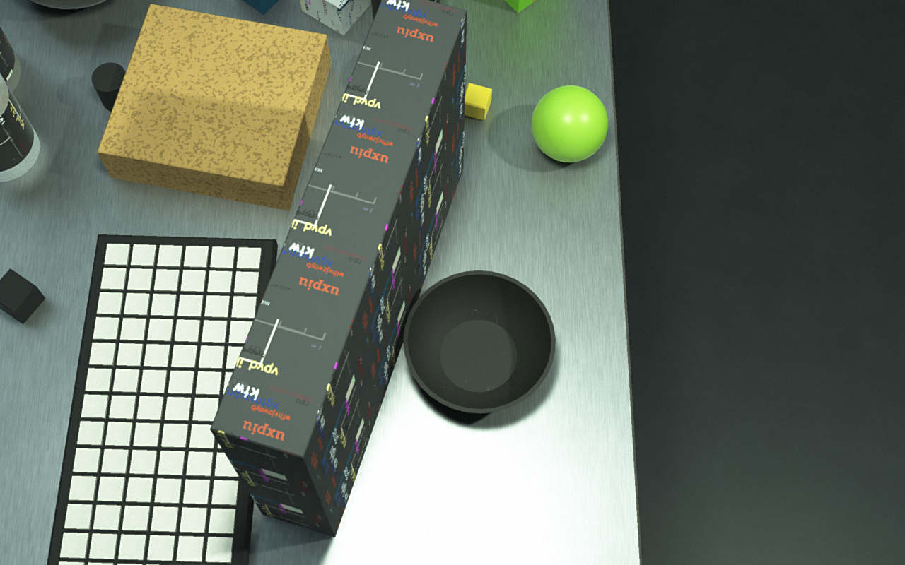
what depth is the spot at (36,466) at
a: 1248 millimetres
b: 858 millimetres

b: 858 millimetres

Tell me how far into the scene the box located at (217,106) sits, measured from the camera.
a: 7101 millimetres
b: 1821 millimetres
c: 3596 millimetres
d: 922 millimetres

d: 922 millimetres

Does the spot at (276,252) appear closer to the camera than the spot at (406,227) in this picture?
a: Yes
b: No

b: No

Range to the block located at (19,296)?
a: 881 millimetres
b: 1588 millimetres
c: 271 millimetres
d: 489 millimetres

a: 881 millimetres

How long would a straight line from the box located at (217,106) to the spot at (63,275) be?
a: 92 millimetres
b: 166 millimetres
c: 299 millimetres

b: 166 millimetres

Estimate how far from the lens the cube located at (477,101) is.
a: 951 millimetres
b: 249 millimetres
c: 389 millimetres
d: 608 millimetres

a: 951 millimetres

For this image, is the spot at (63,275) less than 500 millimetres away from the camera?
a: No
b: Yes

a: No

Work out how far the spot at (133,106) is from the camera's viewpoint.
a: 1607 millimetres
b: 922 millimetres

b: 922 millimetres

